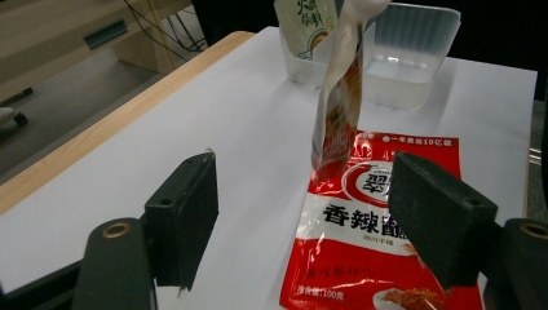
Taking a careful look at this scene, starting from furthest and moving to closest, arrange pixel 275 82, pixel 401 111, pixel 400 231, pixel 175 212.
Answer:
pixel 275 82 > pixel 401 111 > pixel 400 231 > pixel 175 212

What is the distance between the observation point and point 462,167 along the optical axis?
0.32 metres

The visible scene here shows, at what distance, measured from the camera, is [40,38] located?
110.5cm

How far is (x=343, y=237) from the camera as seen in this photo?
0.26 meters

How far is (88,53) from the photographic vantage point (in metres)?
1.27

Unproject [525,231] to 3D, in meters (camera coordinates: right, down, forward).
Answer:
(0.055, 0.017, 0.061)

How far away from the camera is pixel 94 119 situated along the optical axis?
1.46m

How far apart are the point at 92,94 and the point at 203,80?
1.48m

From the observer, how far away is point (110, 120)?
47.3 cm

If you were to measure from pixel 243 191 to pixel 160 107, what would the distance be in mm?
229

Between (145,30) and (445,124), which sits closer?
(445,124)

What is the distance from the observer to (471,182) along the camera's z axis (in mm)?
302

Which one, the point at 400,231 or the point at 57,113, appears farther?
the point at 57,113

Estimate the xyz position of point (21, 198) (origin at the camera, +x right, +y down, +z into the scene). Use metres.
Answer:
(-0.335, 0.057, 0.368)

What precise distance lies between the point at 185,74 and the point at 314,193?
38.7cm

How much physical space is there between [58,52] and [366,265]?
145.7 cm

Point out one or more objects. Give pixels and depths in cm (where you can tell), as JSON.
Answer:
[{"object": "pouch", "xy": [339, 97]}, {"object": "red packet", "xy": [380, 257], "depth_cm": 24.0}, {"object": "clear plastic container", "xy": [414, 44]}]

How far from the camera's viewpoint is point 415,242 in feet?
0.28
